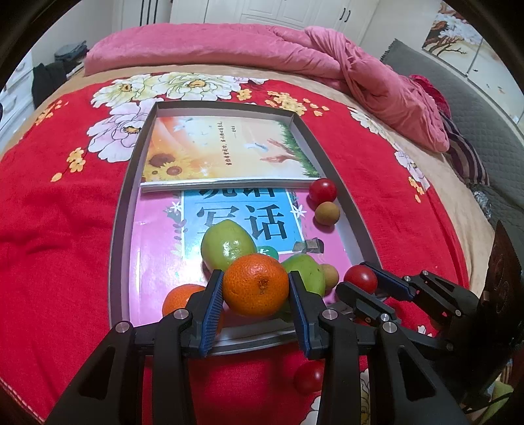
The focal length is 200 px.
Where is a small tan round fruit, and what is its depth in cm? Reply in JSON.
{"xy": [326, 213], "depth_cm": 20.2}
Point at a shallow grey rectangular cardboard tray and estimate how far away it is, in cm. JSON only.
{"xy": [271, 332], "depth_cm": 14.0}
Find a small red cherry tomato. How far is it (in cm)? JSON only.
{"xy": [359, 275], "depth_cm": 14.8}
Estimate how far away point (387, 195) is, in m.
0.274
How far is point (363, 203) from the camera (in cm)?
24.8
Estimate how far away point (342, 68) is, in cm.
53.6
